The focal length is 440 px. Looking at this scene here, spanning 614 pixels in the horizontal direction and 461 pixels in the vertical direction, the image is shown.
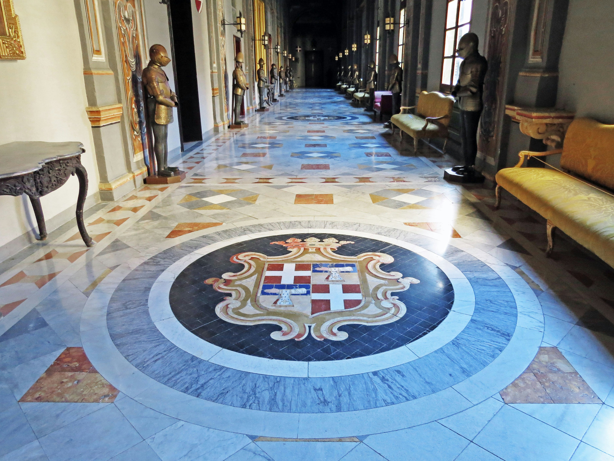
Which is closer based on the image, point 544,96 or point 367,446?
point 367,446

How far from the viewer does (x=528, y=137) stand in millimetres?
4724

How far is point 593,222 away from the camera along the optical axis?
2.76 m

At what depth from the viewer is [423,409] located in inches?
73.1

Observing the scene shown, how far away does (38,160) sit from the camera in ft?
9.44

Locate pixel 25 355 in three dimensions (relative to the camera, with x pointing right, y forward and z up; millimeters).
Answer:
(-1455, 2267, -643)

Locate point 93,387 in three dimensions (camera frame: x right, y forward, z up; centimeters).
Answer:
(-98, 202, -72)

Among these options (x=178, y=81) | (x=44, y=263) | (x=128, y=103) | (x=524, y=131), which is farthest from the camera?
(x=178, y=81)

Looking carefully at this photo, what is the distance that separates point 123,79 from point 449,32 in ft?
19.8

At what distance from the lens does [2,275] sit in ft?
10.4

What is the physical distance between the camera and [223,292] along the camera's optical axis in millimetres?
2862

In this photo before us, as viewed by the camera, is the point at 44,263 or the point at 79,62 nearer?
the point at 44,263

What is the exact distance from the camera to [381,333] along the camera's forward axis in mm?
2393

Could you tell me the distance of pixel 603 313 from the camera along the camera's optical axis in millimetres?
2585

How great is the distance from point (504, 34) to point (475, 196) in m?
2.00

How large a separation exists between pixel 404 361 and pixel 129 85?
4.78 m

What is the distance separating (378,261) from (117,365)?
1.90 m

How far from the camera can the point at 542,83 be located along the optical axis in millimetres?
4521

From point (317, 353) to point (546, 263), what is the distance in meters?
2.08

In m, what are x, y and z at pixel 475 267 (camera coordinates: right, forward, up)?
(1.25, 3.22, -0.27)

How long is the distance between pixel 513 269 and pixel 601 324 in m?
0.78

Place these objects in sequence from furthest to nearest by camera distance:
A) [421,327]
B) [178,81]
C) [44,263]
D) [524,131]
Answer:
[178,81]
[524,131]
[44,263]
[421,327]

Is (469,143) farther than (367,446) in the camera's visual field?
Yes
